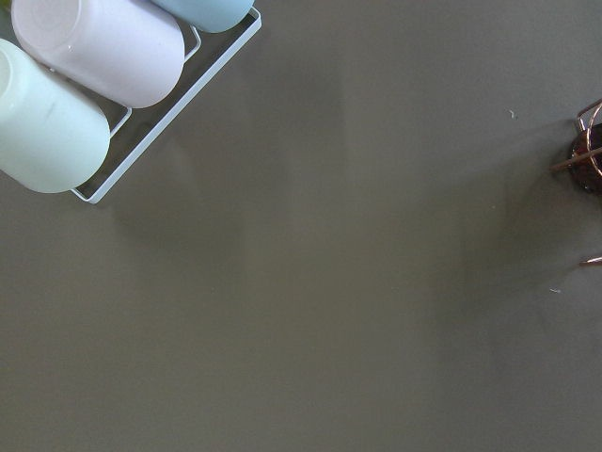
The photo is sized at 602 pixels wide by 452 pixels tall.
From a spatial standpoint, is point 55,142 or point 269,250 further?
point 269,250

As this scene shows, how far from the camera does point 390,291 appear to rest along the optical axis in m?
0.38

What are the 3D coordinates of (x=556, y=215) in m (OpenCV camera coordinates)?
(0.230, -0.012, 0.394)

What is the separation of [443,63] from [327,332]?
0.880ft

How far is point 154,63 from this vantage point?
284 millimetres

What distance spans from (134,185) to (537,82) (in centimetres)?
38.1

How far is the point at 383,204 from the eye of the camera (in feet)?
1.28

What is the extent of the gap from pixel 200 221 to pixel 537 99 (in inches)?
12.94

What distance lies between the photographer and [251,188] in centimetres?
38.7

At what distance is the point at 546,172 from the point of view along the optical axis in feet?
1.31

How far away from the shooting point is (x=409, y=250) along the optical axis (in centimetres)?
38.5

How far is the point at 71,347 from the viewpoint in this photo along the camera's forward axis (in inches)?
14.39

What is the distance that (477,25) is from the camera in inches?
16.25

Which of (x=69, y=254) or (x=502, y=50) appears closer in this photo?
(x=69, y=254)

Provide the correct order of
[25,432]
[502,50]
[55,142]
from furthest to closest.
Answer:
1. [502,50]
2. [25,432]
3. [55,142]

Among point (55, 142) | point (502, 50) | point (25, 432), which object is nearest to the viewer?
point (55, 142)

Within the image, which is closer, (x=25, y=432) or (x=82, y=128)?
(x=82, y=128)

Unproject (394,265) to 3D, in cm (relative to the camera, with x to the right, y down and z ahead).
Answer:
(8.1, 3.2, 38.3)

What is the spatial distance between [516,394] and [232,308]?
0.25 m

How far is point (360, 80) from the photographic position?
40.2 centimetres

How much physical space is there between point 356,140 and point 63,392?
32.8cm

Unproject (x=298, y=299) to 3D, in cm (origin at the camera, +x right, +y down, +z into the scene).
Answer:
(-0.2, 6.1, 37.7)

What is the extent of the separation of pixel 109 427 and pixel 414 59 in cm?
41.7
